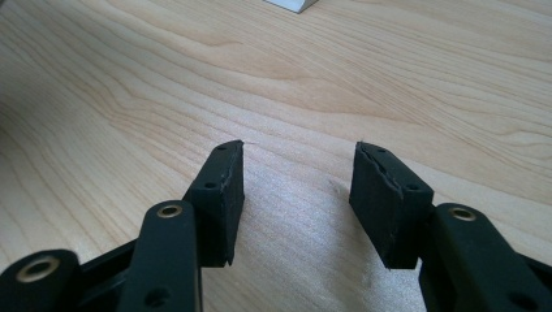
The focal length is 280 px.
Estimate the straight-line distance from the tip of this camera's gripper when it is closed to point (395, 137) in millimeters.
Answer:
49

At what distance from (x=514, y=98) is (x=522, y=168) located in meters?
0.04

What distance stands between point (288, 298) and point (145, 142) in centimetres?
8.7

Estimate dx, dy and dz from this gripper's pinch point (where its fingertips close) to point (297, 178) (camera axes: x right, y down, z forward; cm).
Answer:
(0.0, 0.3, 0.1)

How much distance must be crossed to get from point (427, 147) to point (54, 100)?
0.18 meters

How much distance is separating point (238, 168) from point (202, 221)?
24 mm

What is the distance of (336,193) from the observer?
0.11m

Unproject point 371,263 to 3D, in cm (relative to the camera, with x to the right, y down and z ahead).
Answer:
(3.2, 3.6, 9.5)

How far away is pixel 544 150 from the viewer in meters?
0.12

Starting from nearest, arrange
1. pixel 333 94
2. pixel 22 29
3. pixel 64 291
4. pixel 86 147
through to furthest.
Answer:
pixel 64 291 → pixel 86 147 → pixel 333 94 → pixel 22 29

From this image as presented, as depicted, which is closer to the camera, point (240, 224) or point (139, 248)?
point (139, 248)

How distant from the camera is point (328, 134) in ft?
0.42

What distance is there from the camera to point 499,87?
0.15 metres

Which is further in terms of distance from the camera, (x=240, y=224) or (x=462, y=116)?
(x=462, y=116)

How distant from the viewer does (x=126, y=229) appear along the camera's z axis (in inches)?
3.98

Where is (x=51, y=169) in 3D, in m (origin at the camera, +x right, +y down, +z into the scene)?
(-0.092, 0.006, 0.115)

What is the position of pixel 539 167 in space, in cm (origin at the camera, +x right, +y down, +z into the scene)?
(11.1, 0.5, 11.8)

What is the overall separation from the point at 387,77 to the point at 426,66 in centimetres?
2.6

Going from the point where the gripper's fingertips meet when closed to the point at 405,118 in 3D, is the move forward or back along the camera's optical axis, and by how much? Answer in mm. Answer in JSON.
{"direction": "forward", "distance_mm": 21}

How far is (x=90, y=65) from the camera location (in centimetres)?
15.3

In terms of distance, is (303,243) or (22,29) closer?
(303,243)

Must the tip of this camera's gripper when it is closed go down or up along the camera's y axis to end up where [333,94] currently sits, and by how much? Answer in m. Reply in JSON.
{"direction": "up", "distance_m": 0.038}

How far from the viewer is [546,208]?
0.351 feet

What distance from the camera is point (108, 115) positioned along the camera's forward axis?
13.3cm

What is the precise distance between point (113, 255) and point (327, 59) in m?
0.14

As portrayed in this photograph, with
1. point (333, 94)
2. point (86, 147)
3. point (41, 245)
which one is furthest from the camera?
point (333, 94)

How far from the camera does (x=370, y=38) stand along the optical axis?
0.561ft
